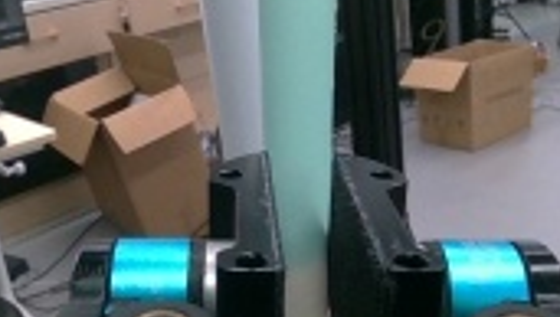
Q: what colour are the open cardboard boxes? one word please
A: brown
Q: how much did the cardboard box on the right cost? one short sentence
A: i can't tell its price from a photo.
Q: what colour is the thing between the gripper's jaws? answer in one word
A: green
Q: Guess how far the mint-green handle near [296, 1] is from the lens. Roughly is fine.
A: About 0.1 m
